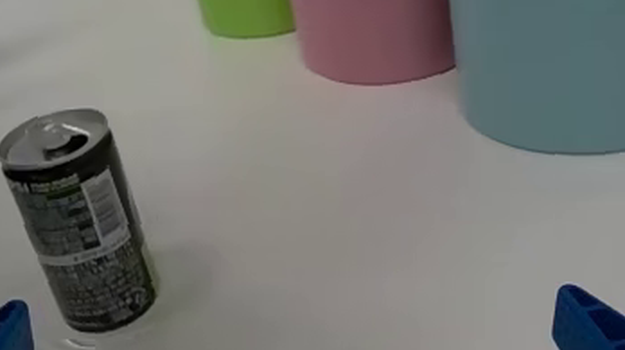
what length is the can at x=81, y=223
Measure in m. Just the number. 0.112
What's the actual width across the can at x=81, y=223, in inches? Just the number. 2.0
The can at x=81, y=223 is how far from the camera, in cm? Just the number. 32.4
